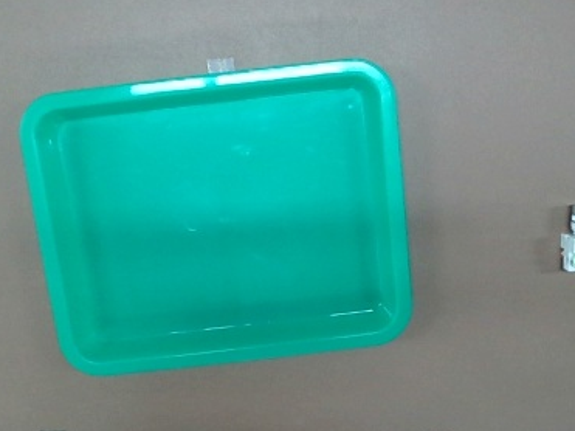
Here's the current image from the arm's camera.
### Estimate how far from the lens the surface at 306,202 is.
569 mm

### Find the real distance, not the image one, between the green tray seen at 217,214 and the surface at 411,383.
258 mm

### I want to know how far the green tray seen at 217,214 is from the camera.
569 mm

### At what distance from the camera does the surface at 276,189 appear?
567 mm

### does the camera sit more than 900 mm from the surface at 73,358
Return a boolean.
false

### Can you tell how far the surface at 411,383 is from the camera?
604 mm

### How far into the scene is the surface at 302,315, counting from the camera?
587 mm

